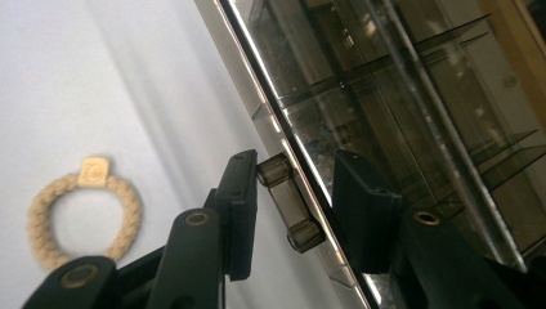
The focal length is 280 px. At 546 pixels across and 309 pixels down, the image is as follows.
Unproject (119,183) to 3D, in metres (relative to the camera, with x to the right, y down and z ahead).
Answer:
(-0.088, 0.017, 0.160)

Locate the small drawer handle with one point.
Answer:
(290,206)

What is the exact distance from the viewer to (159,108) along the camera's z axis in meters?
0.18

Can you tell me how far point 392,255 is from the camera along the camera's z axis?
7.3cm

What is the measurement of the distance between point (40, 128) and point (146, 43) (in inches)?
3.18

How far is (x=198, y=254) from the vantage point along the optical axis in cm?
5.5

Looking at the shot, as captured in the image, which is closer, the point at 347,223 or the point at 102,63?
the point at 347,223

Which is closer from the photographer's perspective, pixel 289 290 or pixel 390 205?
pixel 390 205

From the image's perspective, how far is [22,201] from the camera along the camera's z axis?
151mm

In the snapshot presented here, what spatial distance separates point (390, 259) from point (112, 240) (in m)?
0.15

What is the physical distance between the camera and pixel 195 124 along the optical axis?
0.18 metres

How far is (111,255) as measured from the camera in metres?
0.15

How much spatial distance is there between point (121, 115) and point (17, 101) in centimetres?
5.5

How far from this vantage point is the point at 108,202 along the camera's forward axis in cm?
16.2

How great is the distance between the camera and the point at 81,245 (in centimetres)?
15.4

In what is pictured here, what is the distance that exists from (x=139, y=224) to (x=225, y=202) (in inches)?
4.67

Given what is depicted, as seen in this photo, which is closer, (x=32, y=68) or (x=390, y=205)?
(x=390, y=205)

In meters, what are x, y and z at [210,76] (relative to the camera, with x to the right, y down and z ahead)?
(-0.042, -0.053, 0.191)
